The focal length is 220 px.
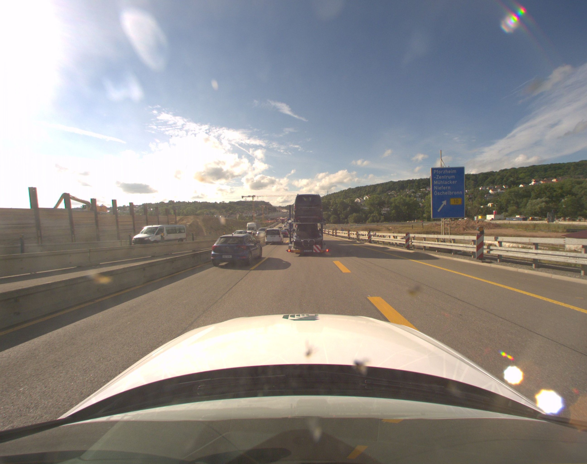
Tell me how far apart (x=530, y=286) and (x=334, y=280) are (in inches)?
195

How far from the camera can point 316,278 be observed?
700 cm

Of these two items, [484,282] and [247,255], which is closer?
[484,282]

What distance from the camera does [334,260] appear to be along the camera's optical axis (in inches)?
433

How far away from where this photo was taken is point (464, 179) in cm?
1303

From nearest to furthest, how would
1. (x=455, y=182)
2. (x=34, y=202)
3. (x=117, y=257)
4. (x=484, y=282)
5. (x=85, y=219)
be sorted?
(x=484, y=282) → (x=117, y=257) → (x=455, y=182) → (x=34, y=202) → (x=85, y=219)

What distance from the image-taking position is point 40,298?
4163mm

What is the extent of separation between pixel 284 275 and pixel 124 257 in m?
10.3

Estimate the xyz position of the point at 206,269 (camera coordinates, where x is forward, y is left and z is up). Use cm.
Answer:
(920, 383, -162)

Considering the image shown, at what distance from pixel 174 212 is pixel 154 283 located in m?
44.3

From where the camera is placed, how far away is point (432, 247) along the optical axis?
14.0m

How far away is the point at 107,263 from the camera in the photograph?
11605 millimetres

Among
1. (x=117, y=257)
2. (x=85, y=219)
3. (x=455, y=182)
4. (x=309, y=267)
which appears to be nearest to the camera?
(x=309, y=267)

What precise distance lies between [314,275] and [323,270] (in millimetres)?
1028

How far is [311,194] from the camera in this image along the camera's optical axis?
13.6 meters

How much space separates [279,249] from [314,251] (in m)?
5.61

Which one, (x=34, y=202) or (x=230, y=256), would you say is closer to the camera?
(x=230, y=256)

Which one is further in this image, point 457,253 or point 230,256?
point 457,253

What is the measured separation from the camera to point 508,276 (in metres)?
6.84

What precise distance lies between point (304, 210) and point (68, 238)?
27085 mm

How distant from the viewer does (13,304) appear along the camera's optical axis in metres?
3.75

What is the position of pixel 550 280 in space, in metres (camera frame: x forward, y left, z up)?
(6.15, -7.09, -1.39)

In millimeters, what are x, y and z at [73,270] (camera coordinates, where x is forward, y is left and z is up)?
(9145, 9329, -1651)
